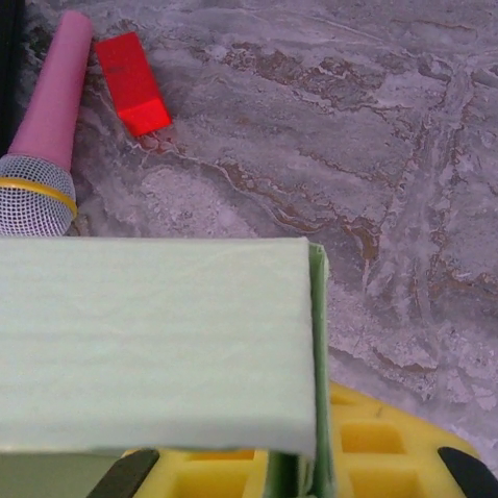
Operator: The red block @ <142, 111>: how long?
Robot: about 6.7cm
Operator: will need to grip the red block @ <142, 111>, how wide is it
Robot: about 2.9cm
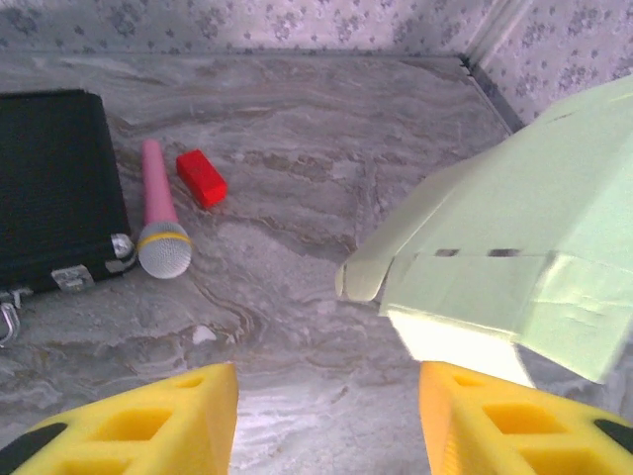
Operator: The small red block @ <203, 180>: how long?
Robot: about 6.6cm
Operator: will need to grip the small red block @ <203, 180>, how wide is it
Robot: about 3.6cm
